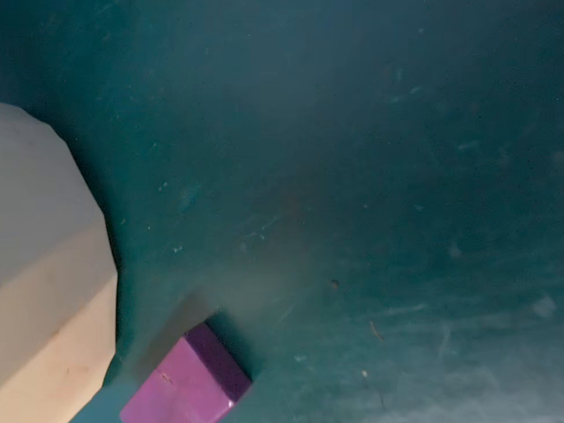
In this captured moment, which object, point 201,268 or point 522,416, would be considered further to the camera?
point 201,268

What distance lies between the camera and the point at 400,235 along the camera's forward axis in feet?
0.37

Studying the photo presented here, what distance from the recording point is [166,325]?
5.94 inches

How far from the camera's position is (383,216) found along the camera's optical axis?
11.5 centimetres

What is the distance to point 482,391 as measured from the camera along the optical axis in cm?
11.0

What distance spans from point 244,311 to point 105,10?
0.12 m

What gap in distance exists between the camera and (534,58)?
0.10 meters

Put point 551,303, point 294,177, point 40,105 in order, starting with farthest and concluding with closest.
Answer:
point 40,105 → point 294,177 → point 551,303

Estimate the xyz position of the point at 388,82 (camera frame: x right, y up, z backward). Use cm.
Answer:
(2.6, 3.0, -11.0)

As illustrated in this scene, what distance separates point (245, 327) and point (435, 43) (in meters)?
0.10

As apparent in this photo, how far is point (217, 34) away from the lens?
0.13 m

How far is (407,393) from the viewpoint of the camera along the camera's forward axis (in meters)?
0.12

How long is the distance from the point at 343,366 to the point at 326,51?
8.6 cm

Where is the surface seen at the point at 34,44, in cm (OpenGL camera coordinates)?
(-11.3, 7.1, -16.4)

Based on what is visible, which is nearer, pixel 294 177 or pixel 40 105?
pixel 294 177

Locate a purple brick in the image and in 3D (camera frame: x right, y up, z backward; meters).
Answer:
(183, 396), at (-0.036, -0.062, -0.132)

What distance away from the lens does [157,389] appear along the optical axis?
136 millimetres

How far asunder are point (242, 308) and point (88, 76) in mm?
109
